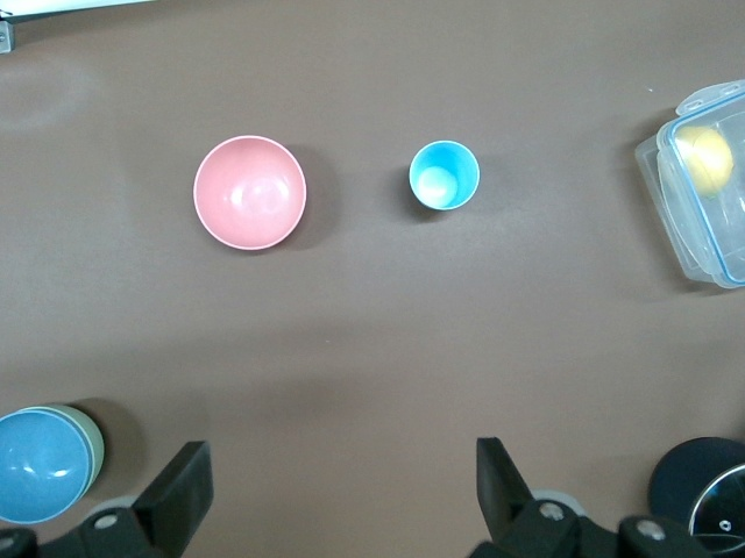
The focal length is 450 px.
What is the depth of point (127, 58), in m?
0.577
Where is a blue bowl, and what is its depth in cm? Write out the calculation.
Location: (41, 467)
Opposite edges: (45, 410), (45, 520)
Apparent span = 520 - 410 = 110 px
Real span ≈ 13.4 cm
Distance from the camera = focal length × real span / apparent span = 450 × 13.4 / 110 = 54.8 cm
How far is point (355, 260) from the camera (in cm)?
58.0
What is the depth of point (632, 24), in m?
0.554
